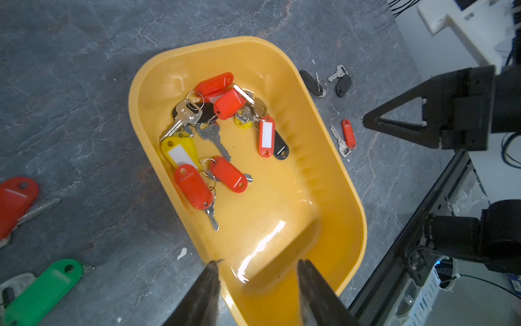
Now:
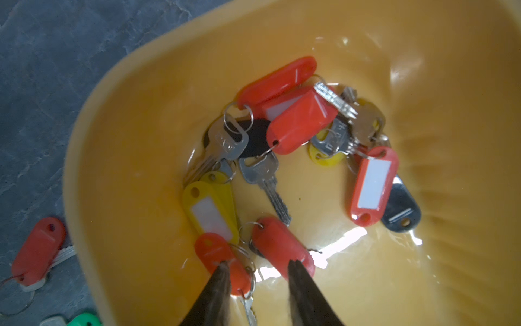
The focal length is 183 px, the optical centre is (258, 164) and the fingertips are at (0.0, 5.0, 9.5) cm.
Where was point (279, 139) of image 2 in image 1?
[220, 110]
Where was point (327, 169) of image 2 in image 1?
[245, 130]
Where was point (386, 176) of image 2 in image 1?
[271, 130]
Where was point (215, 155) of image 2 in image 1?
[182, 121]
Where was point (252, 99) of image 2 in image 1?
[203, 90]
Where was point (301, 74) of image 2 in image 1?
[227, 81]
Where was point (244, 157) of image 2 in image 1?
[200, 123]
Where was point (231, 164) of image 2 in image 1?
[191, 128]
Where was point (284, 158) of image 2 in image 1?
[222, 125]
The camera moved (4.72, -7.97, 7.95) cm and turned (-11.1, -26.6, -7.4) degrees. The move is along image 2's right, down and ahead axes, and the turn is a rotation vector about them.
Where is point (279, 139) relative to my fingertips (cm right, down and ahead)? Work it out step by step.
Match in image 1: (220, 110)
Lens distortion: small, but non-square pixels can throw off triangulation
Depth ≈ 10.4 cm
Right of the camera = (x − centre x) × depth ÷ focal length = (279 − 258) × 10.4 ÷ 183 = 1.2 cm
Down from the camera = (y − centre y) × depth ÷ focal length = (139 − 164) × 10.4 ÷ 183 = -1.4 cm
From the fingertips = (right, down, depth) − fingertips = (1.2, -1.4, 10.4) − (0.0, 5.0, 9.5) = (1.2, -6.4, 0.9) cm
Between the fingers? no
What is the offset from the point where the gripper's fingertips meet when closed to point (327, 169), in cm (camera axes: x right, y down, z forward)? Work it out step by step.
Match in image 1: (245, 130)
Lens distortion: small
Without the rotation = (245, 130) rotated by (11.1, 26.6, 7.4) degrees = (344, 90)
Shift in y = 90 − 169 = -79 px
Pixels from centre = 90 − 164 = -74 px
Depth = (focal length × move down − pixels from centre × move ahead) ÷ shift = (183 × (-7.97) − (-74) × 7.95) ÷ (-79) = (-1458.51 − (-588.3)) ÷ (-79) = -870.21 ÷ (-79) = 11.0 cm
Right of the camera = (x − centre x) × depth ÷ focal length = (327 − 258) × 11.0 ÷ 183 = 4.1 cm
Down from the camera = (y − centre y) × depth ÷ focal length = (169 − 164) × 11.0 ÷ 183 = 0.3 cm
From the fingertips = (right, down, depth) − fingertips = (4.1, 0.3, 11.0) − (0.0, 5.0, 9.5) = (4.1, -4.7, 1.5) cm
Between the fingers? no
